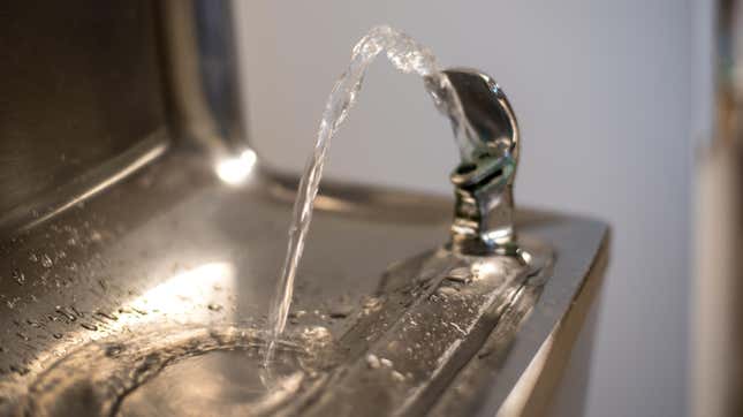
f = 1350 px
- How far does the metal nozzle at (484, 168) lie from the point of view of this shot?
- Around 47.0 cm
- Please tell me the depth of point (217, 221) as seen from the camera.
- Around 51.2 cm
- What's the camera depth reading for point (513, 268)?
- Around 46.2 cm
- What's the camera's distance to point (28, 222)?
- Around 45.0 cm
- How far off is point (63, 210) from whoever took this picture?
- Around 46.4 cm
